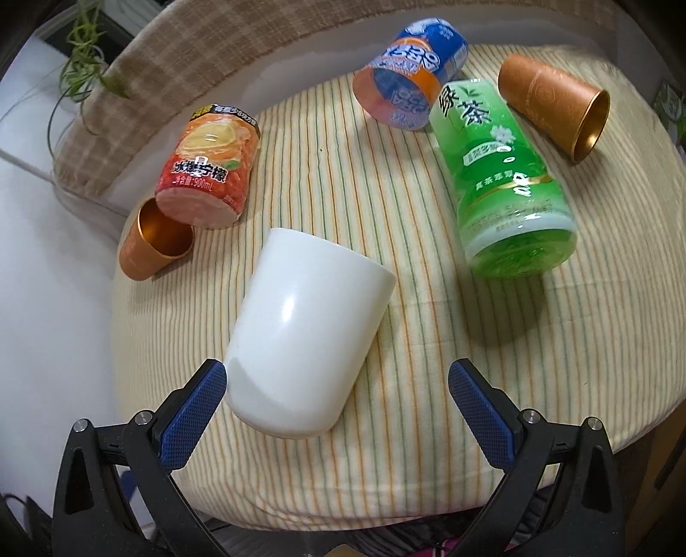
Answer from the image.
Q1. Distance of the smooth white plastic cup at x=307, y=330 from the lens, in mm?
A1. The camera is 107 millimeters from the smooth white plastic cup at x=307, y=330.

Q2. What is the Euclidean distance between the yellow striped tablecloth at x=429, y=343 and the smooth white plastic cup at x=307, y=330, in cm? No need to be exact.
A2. Estimated: 8 centimeters.

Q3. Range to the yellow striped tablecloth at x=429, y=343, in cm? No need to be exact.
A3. I'd estimate 15 centimeters.

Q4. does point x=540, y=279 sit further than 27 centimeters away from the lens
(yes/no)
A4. No.

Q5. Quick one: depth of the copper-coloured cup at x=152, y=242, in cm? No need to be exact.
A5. I'd say 21 centimeters.

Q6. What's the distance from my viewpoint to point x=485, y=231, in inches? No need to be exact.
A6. 4 inches, roughly.

